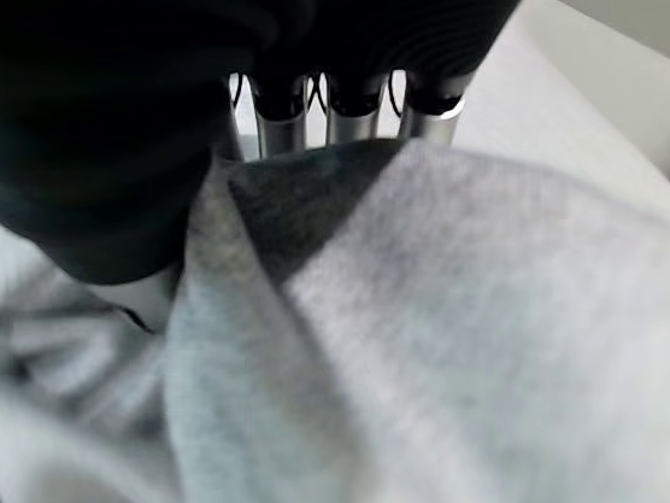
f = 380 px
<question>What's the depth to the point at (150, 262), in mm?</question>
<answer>Approx. 84 millimeters.</answer>
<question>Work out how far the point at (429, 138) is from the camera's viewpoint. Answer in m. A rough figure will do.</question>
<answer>Approx. 0.12 meters.</answer>
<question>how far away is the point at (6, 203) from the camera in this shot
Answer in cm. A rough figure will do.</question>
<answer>Approx. 6 centimeters.</answer>
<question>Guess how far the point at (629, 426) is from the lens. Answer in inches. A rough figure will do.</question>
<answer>Approx. 5 inches.</answer>
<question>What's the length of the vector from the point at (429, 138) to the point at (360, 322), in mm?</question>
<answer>Approx. 58 millimeters.</answer>
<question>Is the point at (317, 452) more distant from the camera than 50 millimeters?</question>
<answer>Yes.</answer>
